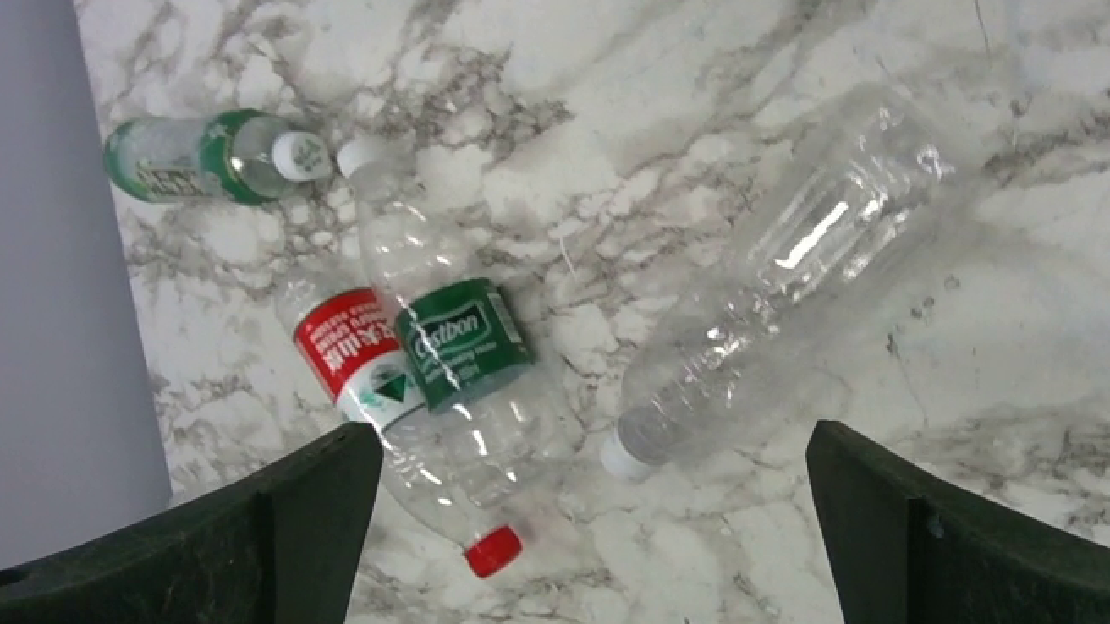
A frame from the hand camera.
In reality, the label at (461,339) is 6 centimeters wide.
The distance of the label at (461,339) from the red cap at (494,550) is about 13 centimeters.
